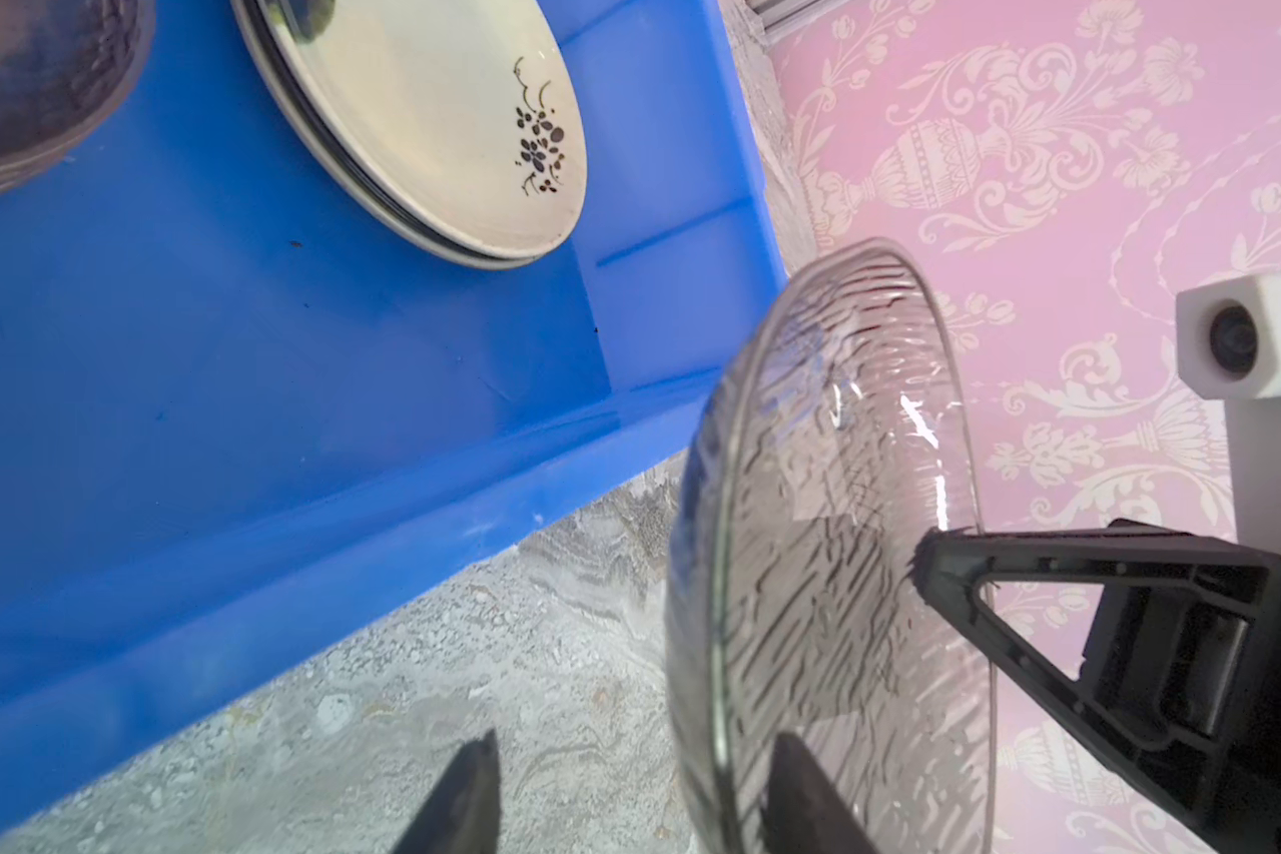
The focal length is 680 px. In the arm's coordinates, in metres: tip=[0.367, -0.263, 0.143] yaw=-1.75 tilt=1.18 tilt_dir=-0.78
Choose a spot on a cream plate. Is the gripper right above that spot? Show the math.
Cream plate: at (431, 72)
Going straight down, the gripper lands at: (193, 745)
Offset right in the picture ≈ 0.022 m
Offset up in the picture ≈ 0.207 m
Picture right, in the arm's axes = (cos(yaw), sin(yaw)) = (cos(-1.75), sin(-1.75)) = (-0.178, -0.984)
Picture up, in the arm's axes = (-sin(yaw), cos(yaw)) = (0.984, -0.178)
Move = offset right * picture right + offset up * picture up = 0.022 * (-0.178, -0.984) + 0.207 * (0.984, -0.178) = (0.200, -0.058) m
Target = tip + move = (0.367, -0.263) + (0.200, -0.058) = (0.567, -0.321) m
Length of the move = sqrt(0.200^2 + (-0.058)^2) = 0.208 m
Lined up (within 0.02 m)? 0.208 >= 0.02, so no
